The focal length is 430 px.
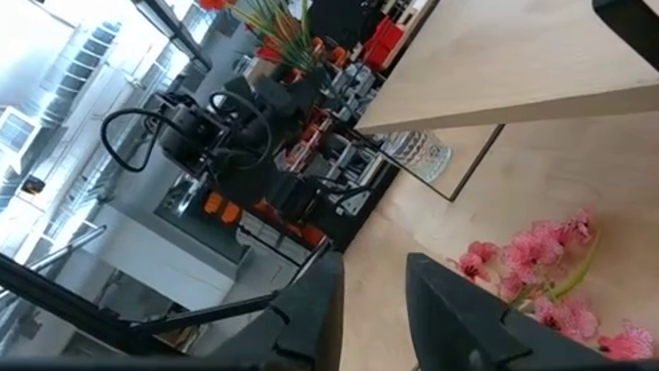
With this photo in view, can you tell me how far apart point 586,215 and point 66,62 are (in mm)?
4082

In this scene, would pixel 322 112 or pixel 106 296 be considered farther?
pixel 106 296

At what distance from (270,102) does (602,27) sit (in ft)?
1.454

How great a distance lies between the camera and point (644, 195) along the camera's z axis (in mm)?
289

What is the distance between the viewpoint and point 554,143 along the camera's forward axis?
41.6 cm

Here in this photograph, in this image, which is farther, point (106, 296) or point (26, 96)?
point (106, 296)

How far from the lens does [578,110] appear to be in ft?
0.505

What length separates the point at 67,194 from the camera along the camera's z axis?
374.1 centimetres

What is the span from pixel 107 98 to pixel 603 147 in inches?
163.06

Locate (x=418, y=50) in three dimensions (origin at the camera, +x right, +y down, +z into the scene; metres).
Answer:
(0.090, -0.137, 0.438)

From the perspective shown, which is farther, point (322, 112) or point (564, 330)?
point (322, 112)

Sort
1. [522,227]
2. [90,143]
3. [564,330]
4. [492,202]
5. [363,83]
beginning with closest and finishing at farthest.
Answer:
[564,330]
[522,227]
[492,202]
[363,83]
[90,143]

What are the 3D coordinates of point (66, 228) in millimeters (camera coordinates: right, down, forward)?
(-2307, 381, 3745)

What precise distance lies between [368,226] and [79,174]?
3772 millimetres

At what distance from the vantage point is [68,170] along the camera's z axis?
3.717 meters

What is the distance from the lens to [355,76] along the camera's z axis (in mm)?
2409

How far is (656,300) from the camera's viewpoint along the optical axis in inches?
9.46

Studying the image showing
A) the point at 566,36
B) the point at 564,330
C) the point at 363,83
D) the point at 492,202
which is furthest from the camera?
the point at 363,83

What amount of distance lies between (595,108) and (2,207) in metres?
4.446

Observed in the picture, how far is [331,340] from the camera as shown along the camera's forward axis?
0.074m

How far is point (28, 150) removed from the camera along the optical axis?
11.545ft

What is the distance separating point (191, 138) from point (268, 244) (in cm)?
232.5

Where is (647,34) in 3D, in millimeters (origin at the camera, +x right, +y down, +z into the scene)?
(72, -34, 97)
